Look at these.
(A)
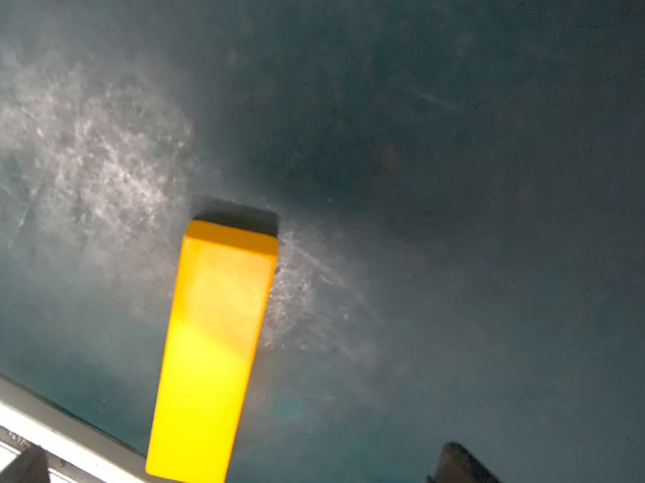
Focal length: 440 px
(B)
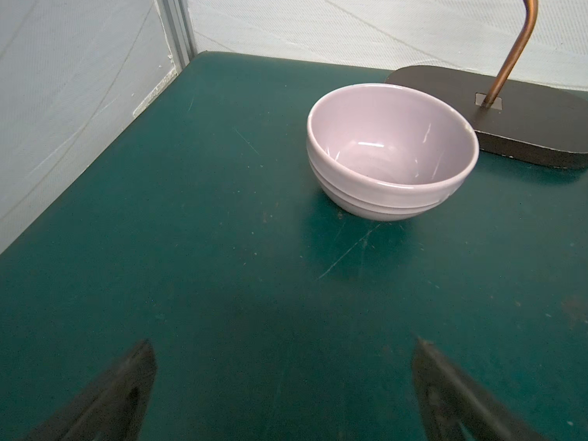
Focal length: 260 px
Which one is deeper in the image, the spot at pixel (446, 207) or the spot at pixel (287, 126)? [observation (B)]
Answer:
Farther: the spot at pixel (287, 126)
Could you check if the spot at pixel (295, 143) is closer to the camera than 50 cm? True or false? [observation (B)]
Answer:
True.
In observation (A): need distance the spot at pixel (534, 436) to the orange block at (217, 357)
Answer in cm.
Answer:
Straight line: 12.9 cm.
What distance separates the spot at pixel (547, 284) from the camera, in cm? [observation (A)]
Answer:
16.9 cm, roughly.
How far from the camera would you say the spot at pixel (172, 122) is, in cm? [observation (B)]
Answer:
29.2 cm, roughly.
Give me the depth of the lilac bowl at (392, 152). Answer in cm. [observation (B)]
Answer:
That's 23.1 cm.
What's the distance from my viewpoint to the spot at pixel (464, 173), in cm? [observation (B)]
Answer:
Approximately 15.6 cm.
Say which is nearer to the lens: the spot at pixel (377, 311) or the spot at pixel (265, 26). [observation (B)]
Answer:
The spot at pixel (377, 311) is closest.
